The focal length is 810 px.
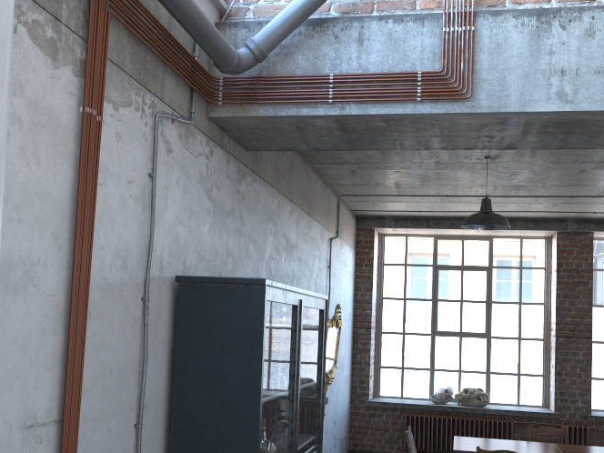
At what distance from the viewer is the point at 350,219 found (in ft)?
42.4

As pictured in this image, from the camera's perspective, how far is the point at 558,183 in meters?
10.0

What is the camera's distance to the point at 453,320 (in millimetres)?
13985

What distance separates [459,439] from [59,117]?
6.31 metres

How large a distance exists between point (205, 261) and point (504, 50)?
241cm

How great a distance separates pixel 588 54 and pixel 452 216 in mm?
8148

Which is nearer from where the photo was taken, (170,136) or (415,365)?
(170,136)

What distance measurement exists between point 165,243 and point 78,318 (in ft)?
4.08

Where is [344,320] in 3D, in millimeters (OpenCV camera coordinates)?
(650, 1454, 12429)

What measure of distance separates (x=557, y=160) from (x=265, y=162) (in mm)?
3405

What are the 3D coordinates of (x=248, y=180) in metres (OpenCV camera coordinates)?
(-0.44, -0.38, 6.69)

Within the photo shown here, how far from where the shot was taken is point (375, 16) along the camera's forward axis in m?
5.41

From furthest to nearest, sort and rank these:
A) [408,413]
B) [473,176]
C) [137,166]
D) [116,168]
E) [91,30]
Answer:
[408,413]
[473,176]
[137,166]
[116,168]
[91,30]

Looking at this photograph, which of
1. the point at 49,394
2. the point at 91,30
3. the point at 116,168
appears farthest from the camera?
the point at 116,168

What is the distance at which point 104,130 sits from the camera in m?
3.96

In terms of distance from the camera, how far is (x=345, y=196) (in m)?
11.7

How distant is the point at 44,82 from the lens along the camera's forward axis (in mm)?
3383

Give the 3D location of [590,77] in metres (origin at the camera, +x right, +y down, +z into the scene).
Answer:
(1.78, -0.92, 5.10)

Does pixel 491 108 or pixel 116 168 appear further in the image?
pixel 491 108

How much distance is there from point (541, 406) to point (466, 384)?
4.15 ft

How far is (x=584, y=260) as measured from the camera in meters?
13.0

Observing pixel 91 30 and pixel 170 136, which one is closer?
pixel 91 30

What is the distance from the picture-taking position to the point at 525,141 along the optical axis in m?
5.93
